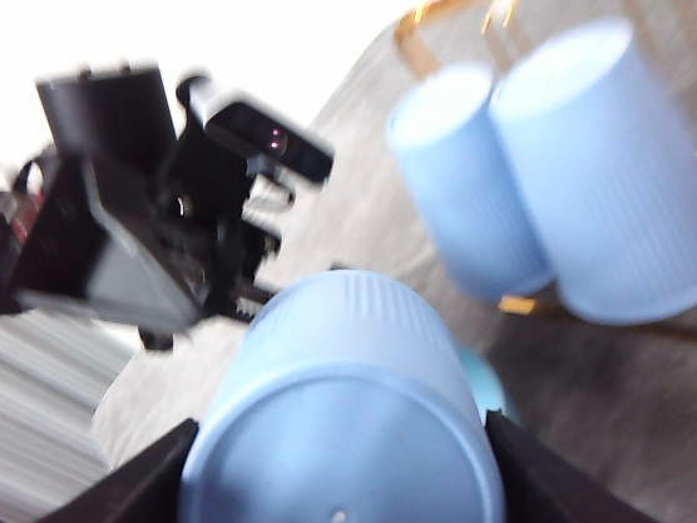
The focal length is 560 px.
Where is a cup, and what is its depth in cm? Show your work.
Position in the image: (628, 212)
Edges: (562, 34), (670, 315)
Size in pixels = sqrt((670 - 562)**2 + (315 - 34)**2) = 301 px
Physical size ~ 12.6 cm
Depth = focal length * physical size / size in pixels = 560 * 12.6 / 301 = 23.4 cm
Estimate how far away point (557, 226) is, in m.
0.245
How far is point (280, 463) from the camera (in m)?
0.091
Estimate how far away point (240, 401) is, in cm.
9.0
